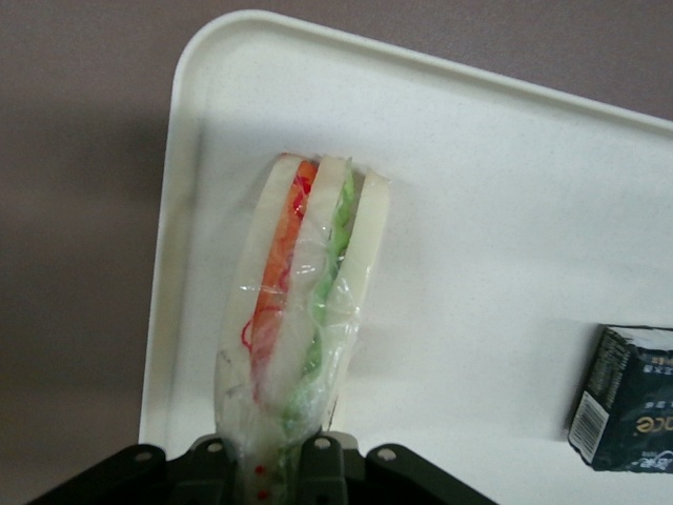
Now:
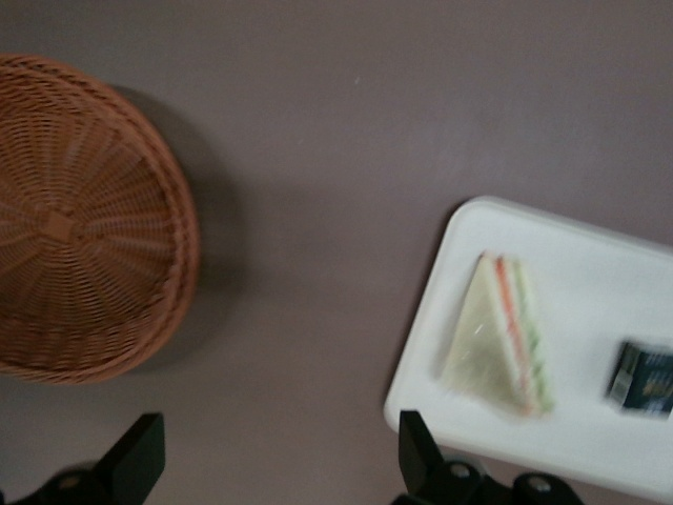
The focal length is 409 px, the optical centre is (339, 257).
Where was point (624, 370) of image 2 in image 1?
[597, 393]
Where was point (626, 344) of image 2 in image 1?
[602, 336]
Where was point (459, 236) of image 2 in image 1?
[218, 115]
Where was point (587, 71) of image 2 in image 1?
out of view
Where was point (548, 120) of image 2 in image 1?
out of view
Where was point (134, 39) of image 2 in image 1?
out of view
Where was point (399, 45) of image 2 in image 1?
out of view
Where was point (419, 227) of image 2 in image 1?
[124, 99]
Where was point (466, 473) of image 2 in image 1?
on the gripper
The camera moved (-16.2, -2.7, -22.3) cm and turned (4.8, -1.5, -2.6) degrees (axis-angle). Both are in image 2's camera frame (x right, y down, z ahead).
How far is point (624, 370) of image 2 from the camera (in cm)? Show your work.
Same point in image 1: (597, 393)
Lens distortion: small
With the camera's turn undone = (597, 393) rotated by (-4.8, 1.5, 2.6) degrees = (614, 448)
Disparity in y = 448 - 370 = 78 px
Pixels from centre = 448 - 257 = 191 px
Depth = (focal length * move down - pixels from centre * move ahead) / disparity = (409 * (-2.7) - 191 * (-22.3)) / 78 = (-1104.3 - (-4259.3)) / 78 = 3155 / 78 = 40.4 cm
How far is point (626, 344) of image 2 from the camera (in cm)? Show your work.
Same point in image 1: (602, 336)
Lens distortion: small
With the camera's turn undone = (602, 336) rotated by (-4.8, 1.5, 2.6) degrees = (618, 387)
Disparity in y = 387 - 344 = 43 px
Pixels from centre = 387 - 257 = 130 px
Depth = (focal length * move down - pixels from centre * move ahead) / disparity = (409 * (-2.7) - 130 * (-22.3)) / 43 = (-1104.3 - (-2899)) / 43 = 1794.7 / 43 = 41.7 cm
